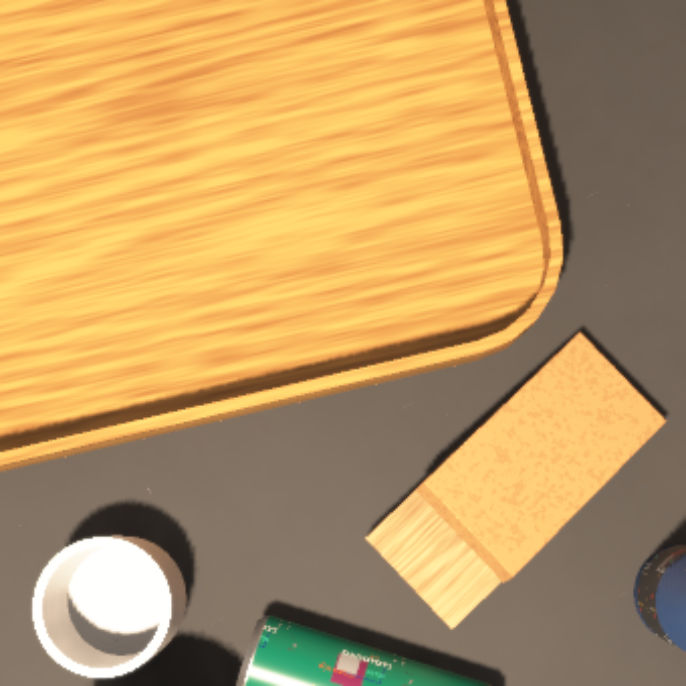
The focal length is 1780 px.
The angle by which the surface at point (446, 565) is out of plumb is 90°.
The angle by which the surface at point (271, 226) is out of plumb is 90°.
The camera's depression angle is 85°.
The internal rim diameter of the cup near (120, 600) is 62 mm.
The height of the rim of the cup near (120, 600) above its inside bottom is 66 mm.
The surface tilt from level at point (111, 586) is 0°.
